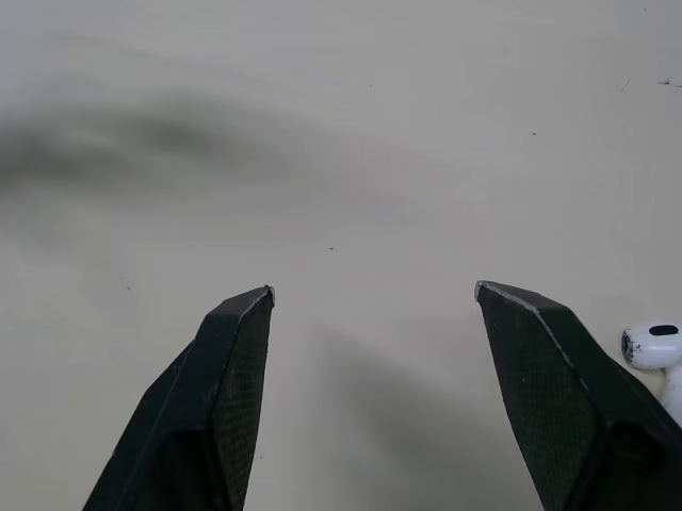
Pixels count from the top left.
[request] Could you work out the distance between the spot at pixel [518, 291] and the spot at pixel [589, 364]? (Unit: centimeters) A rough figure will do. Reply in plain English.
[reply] They're about 3 cm apart.
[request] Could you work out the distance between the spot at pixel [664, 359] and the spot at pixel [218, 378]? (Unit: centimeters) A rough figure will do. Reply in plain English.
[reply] They're about 13 cm apart.
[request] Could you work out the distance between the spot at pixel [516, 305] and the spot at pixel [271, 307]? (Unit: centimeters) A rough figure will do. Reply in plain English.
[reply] They're about 5 cm apart.
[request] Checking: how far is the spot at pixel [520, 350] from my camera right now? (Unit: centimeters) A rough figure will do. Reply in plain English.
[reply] 8 cm, roughly.
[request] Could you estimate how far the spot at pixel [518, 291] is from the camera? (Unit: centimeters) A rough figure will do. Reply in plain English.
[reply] Approximately 9 cm.
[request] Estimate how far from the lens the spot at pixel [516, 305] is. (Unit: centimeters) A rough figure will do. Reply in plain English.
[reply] Somewhere near 8 cm.
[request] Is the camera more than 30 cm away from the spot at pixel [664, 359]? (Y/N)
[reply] N.
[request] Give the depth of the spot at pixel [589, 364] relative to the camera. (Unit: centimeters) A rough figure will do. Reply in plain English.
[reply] The depth is 6 cm.
